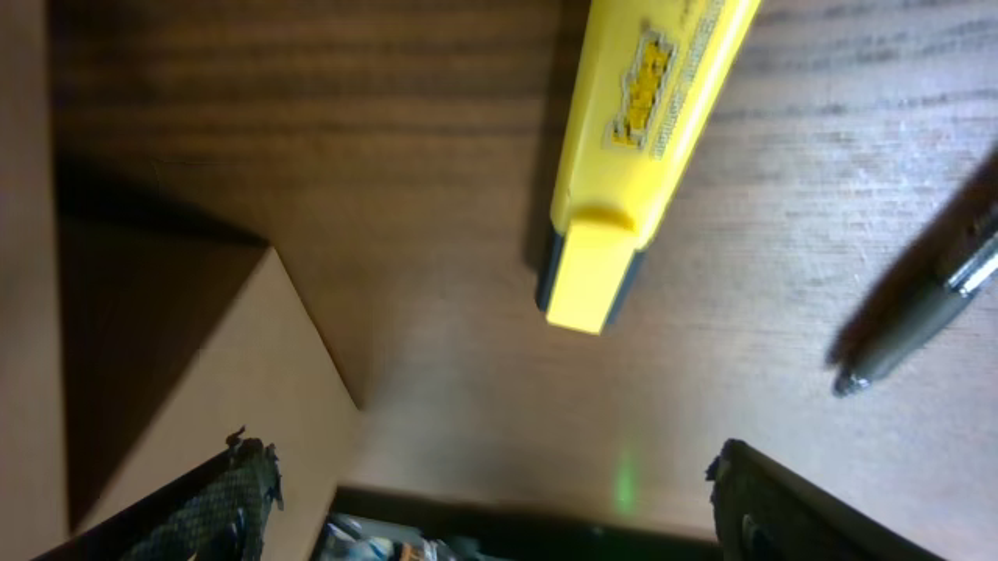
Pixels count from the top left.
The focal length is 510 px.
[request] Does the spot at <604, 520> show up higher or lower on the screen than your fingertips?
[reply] lower
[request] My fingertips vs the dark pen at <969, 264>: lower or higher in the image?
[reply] lower
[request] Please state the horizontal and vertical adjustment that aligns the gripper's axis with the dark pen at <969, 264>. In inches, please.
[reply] right: 4.1 inches, then up: 1.1 inches
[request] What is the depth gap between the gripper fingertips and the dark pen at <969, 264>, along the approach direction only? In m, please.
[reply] 0.029 meters
